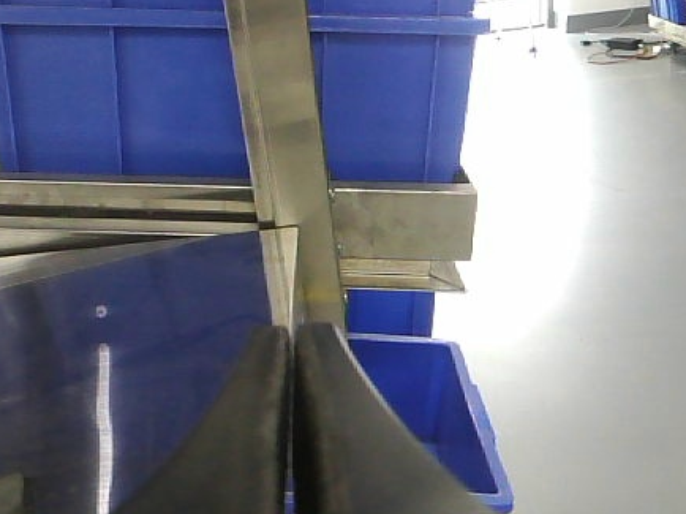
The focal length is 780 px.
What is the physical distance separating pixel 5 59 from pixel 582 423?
4.494ft

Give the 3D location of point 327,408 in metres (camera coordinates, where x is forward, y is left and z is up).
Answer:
(0.095, 0.002, -0.018)

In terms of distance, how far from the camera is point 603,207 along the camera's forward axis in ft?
8.641

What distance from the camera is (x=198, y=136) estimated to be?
2.421ft

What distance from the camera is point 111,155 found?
29.30 inches

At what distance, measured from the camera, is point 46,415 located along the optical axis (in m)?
0.449

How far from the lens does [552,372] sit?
1862 mm

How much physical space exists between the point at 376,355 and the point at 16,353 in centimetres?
85.1

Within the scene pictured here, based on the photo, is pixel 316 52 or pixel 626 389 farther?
pixel 626 389

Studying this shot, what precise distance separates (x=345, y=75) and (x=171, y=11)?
6.64 inches

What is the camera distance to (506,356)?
192.5 cm

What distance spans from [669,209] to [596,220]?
231 millimetres

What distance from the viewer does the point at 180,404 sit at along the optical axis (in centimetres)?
45.2

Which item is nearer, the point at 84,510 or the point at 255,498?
the point at 255,498

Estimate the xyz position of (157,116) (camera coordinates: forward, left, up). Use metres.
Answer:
(0.730, 0.174, 0.132)

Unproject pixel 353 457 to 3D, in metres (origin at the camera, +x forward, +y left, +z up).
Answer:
(0.085, -0.001, -0.021)

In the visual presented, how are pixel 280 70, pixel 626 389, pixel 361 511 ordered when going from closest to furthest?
pixel 361 511, pixel 280 70, pixel 626 389

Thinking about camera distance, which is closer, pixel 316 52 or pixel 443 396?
pixel 316 52

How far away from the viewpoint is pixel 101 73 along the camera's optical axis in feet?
2.337

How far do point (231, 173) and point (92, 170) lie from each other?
135 millimetres

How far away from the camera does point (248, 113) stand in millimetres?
644

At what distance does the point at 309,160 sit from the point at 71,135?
244 mm

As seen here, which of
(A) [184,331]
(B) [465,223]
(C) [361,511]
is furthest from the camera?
(B) [465,223]
